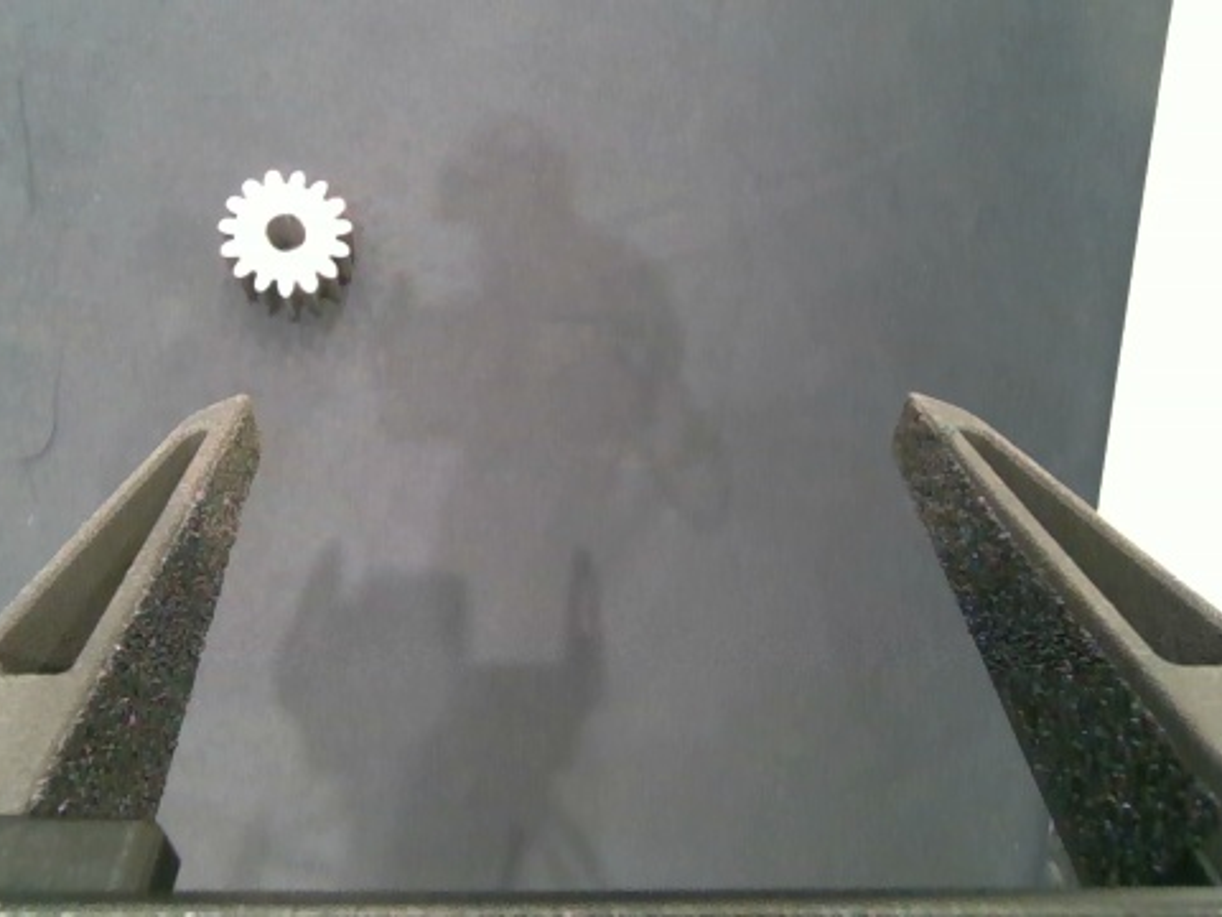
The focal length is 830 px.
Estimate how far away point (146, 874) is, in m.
0.063
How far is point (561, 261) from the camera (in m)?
0.365
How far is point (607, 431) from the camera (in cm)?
36.0
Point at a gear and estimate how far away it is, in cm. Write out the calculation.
Position in the image: (288, 245)
Endpoints: (225, 243), (352, 243)
Apparent size = 352 - 225 = 127 px
True size ≈ 4.9 cm
Distance = focal length · true size / apparent size = 830 · 4.9 / 127 = 32.0 cm
